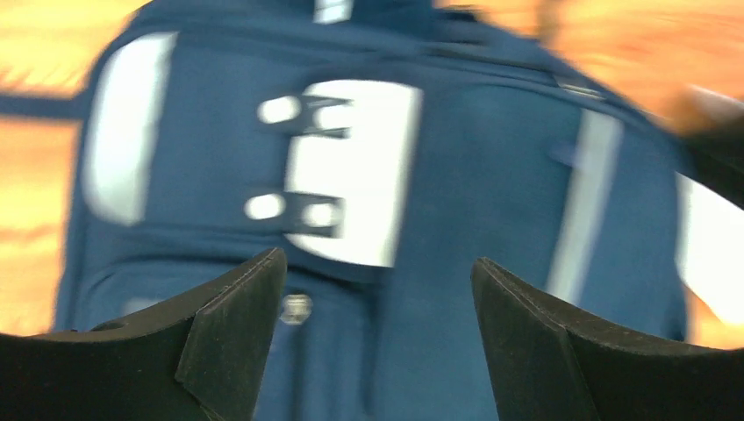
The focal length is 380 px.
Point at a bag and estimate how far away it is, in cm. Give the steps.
Location: (386, 142)
Edges: (70, 210), (678, 210)
Size in the image = 678 - 70 = 608 px
Physical size ≈ 36.6 cm
Distance from the camera = focal length × physical size / size in the image = 380 × 36.6 / 608 = 22.9 cm
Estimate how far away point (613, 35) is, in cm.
34.3
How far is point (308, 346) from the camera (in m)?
0.237
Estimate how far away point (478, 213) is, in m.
0.233
